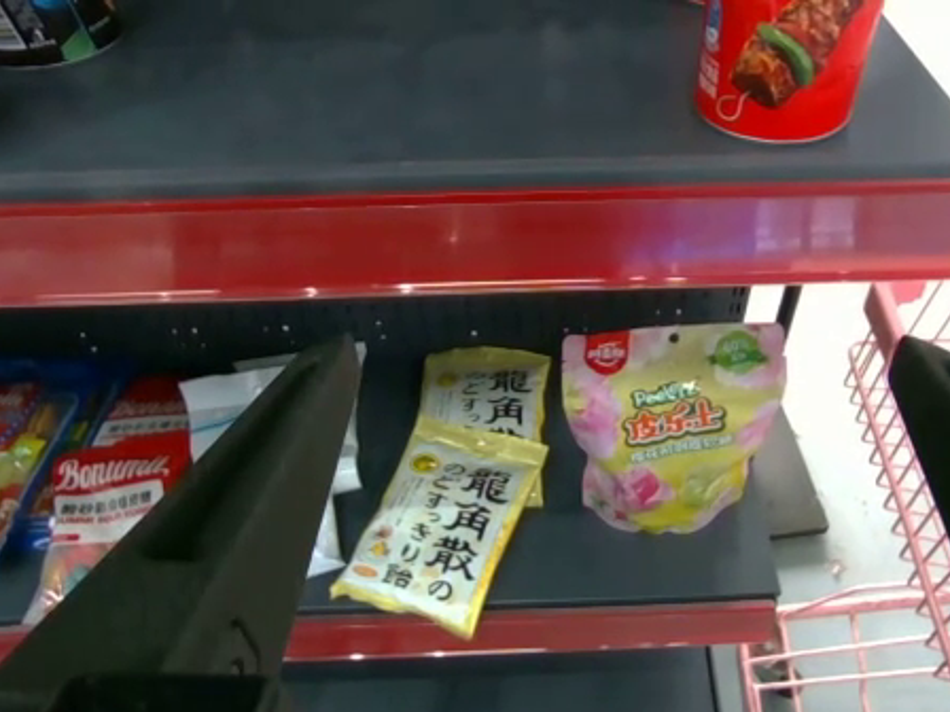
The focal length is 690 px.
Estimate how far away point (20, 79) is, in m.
0.332
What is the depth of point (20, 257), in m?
0.269
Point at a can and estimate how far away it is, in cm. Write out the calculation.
Position in the image: (785, 45)
Opposite edges: (698, 70), (861, 70)
Size in pixels = 861 − 698 = 163 px
Actual size ≈ 6.4 cm
Distance = focal length × actual size / size in pixels = 690 × 6.4 / 163 = 27.1 cm
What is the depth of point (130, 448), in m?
0.663
